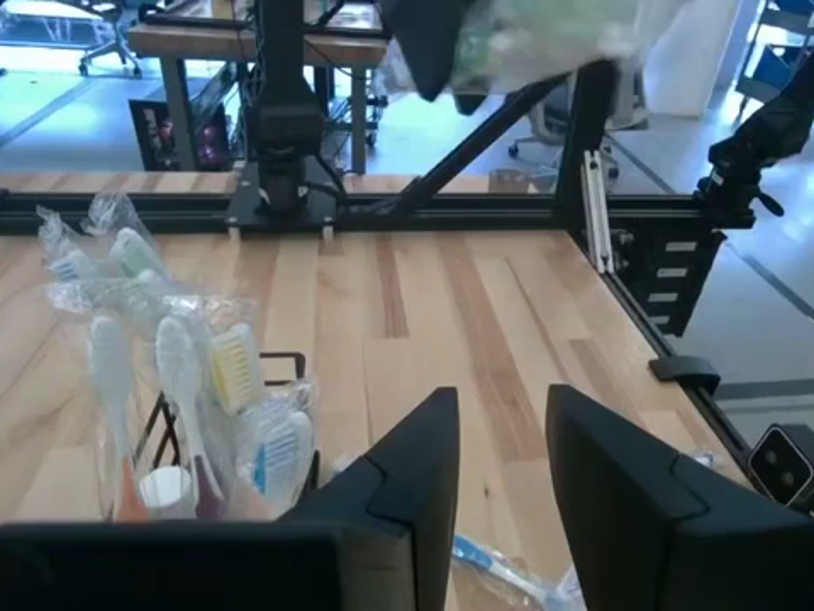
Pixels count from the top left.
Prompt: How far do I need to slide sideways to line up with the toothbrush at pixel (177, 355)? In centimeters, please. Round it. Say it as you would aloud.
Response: eleven centimetres to the left

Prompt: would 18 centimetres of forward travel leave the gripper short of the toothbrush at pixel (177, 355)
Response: no

